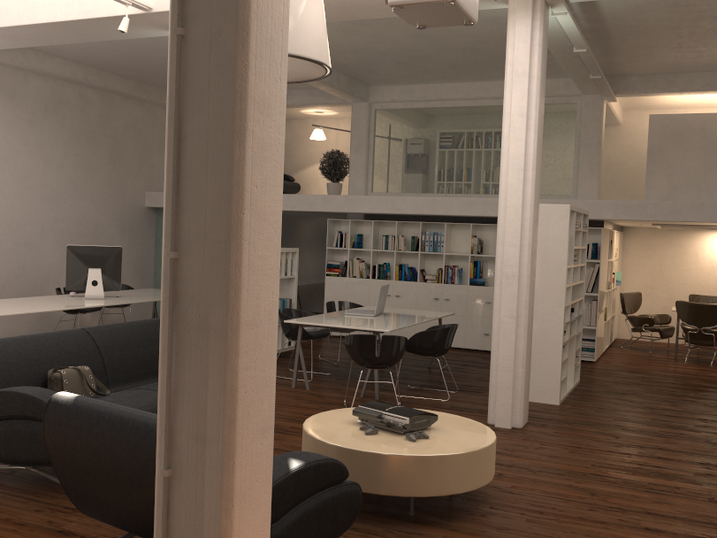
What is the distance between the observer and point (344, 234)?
16544 millimetres

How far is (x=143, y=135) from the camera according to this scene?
58.4 ft

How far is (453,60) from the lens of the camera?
1394 cm

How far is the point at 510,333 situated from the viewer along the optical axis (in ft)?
30.0

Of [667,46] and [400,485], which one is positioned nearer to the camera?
[400,485]

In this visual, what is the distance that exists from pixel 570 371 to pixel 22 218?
10.3 m

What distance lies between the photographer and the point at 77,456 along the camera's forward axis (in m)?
4.60

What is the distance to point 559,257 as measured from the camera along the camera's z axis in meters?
10.6

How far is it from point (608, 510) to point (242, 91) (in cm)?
496

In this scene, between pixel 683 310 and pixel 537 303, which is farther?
pixel 683 310

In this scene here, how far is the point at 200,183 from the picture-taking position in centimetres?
332

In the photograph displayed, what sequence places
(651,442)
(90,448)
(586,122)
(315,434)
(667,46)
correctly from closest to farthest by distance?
(90,448) → (315,434) → (651,442) → (667,46) → (586,122)

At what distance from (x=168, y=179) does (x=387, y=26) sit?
9.12 meters

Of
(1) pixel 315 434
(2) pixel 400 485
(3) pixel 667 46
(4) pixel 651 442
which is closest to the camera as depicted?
(2) pixel 400 485

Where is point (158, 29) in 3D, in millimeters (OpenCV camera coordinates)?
(-2862, -3425, 11172)

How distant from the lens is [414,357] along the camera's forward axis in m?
14.2

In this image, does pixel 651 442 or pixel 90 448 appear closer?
pixel 90 448

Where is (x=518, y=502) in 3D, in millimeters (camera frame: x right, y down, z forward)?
(1342, 1955, 6607)

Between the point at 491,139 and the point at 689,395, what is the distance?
6.48 meters

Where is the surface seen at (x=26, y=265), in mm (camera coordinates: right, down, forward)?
(-6340, -60, 14844)

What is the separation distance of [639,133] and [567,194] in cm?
425

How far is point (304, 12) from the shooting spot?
6.63 m

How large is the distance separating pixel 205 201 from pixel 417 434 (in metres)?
3.53
